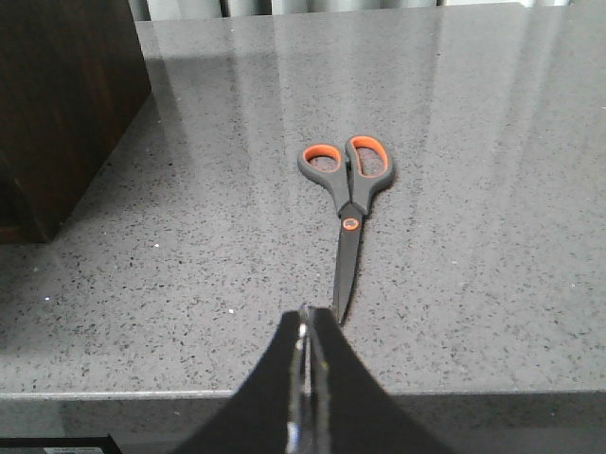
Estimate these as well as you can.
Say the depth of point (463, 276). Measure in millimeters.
289 millimeters
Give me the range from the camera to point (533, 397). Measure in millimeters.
232 millimeters
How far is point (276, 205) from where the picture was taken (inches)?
13.9 inches
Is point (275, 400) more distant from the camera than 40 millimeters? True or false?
true
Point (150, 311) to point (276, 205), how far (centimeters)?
12.2 centimeters
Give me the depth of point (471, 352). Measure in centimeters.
24.8 centimeters
